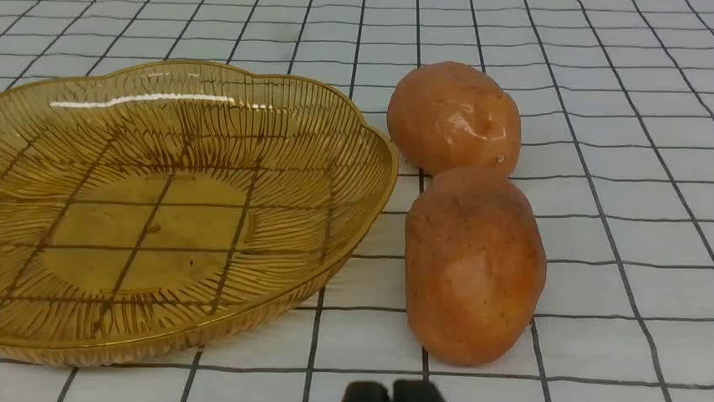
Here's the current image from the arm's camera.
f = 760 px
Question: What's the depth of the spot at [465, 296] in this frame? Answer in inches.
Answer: 11.3 inches.

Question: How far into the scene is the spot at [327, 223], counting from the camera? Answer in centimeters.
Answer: 39.4 centimeters.

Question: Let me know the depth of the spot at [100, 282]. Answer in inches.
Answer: 14.2 inches.

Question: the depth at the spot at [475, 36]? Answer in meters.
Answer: 0.624 meters.

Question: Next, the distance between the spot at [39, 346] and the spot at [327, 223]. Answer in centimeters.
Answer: 15.8 centimeters.

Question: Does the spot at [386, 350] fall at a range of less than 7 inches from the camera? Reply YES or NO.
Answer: NO.

